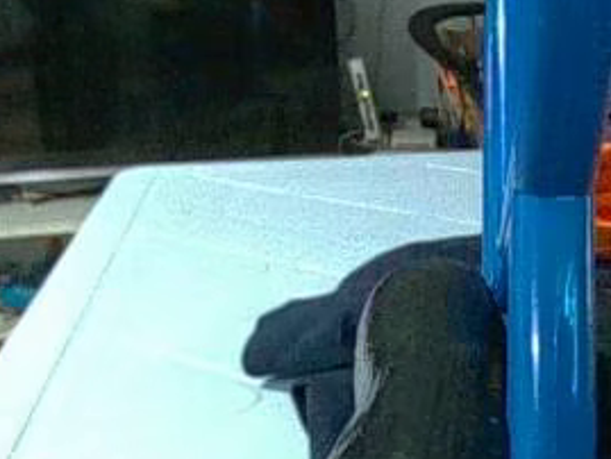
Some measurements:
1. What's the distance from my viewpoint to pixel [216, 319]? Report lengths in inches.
19in.
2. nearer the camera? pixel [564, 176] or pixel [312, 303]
Pixel [564, 176].
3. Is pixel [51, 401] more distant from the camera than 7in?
Yes.
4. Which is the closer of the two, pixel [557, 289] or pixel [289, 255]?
Pixel [557, 289].
